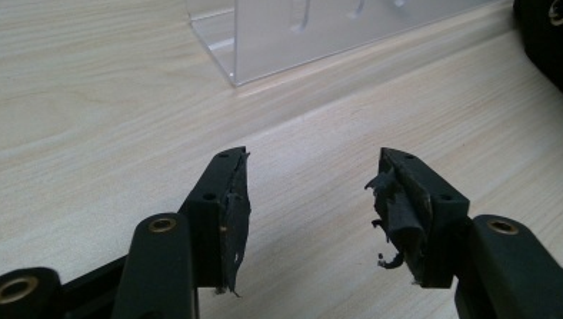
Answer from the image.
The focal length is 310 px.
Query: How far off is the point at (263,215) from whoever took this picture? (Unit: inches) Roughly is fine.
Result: Looks like 5in.
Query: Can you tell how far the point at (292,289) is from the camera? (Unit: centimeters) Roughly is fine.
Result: Maybe 12cm.
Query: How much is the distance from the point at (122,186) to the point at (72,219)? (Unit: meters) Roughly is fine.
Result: Straight line: 0.02m.
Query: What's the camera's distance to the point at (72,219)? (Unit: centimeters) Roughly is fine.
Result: It's about 13cm away.
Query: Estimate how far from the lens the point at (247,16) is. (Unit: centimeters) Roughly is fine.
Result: Its depth is about 14cm.
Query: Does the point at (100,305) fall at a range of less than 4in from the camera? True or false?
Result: True.
